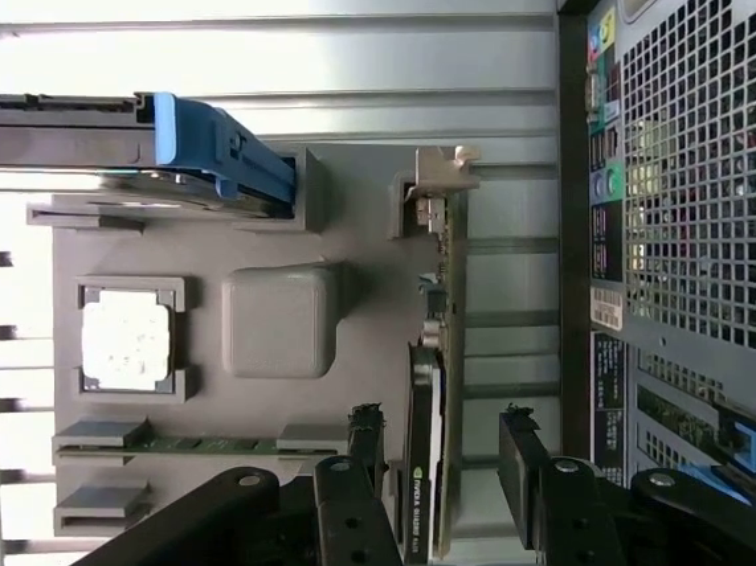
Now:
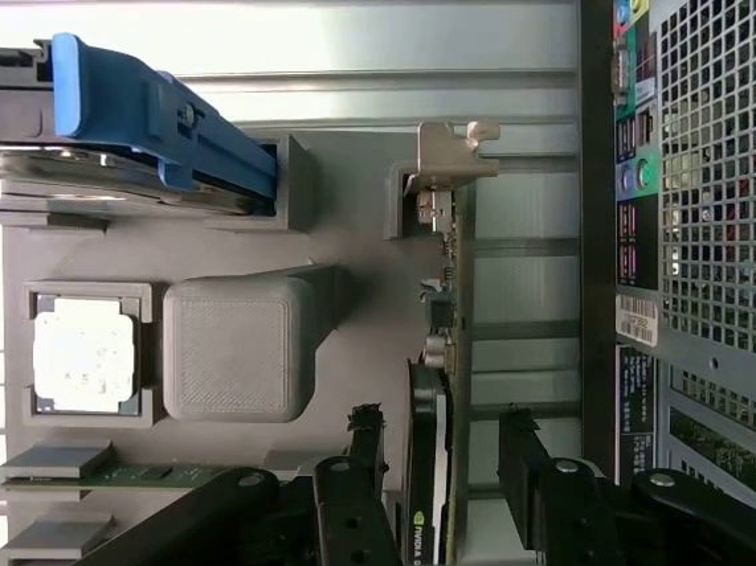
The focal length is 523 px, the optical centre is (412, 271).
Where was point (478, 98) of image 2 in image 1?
[467, 113]
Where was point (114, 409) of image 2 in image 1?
[151, 387]
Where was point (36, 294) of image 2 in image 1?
[83, 287]
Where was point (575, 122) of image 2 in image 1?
[554, 135]
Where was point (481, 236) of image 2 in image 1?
[472, 235]
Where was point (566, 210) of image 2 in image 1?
[547, 213]
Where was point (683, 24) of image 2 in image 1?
[641, 56]
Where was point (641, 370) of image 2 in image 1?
[613, 354]
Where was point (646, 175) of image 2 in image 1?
[614, 183]
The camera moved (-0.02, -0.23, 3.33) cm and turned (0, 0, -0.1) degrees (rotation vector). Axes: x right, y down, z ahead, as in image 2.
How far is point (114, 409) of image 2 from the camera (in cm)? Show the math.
Same point in image 1: (151, 387)
Lens distortion: small
With the camera's turn undone = (151, 387) rotated by (0, 0, 0.1) degrees = (151, 387)
Parallax in x = 151 - 114 = 37 px
Pixels from centre = 151 - 412 = -261 px
Depth = (focal length * move right - pixels from centre * move ahead) / parallax = (523 * (-0.02) - (-261) * 3.33) / 37 = (-10.46 - (-869.13)) / 37 = 858.67 / 37 = 23.2 cm
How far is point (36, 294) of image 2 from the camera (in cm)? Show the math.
Same point in image 1: (83, 287)
Lens distortion: small
With the camera's turn undone = (83, 287) rotated by (0, 0, 0.1) degrees = (83, 286)
Parallax in x = 83 - 36 = 47 px
Pixels from centre = 83 - 412 = -329 px
Depth = (focal length * move right - pixels from centre * move ahead) / parallax = (523 * (-0.02) - (-329) * 3.33) / 47 = (-10.46 - (-1095.57)) / 47 = 1085.11 / 47 = 23.1 cm
